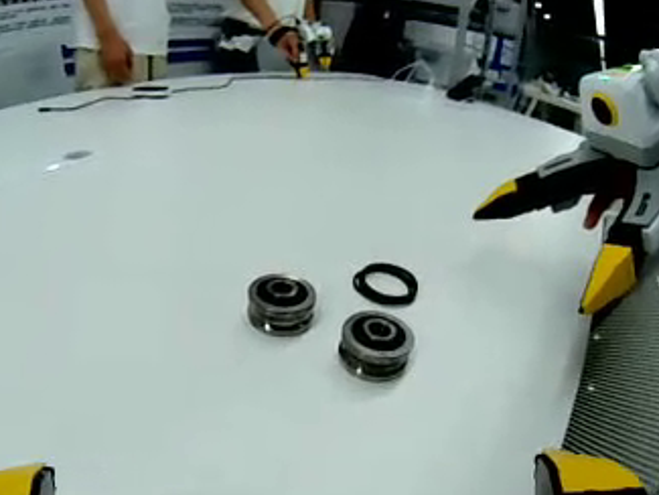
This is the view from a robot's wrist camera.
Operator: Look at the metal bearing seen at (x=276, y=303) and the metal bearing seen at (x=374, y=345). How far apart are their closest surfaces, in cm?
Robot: 2.3
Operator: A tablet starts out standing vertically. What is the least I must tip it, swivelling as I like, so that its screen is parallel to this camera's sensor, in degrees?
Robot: 29
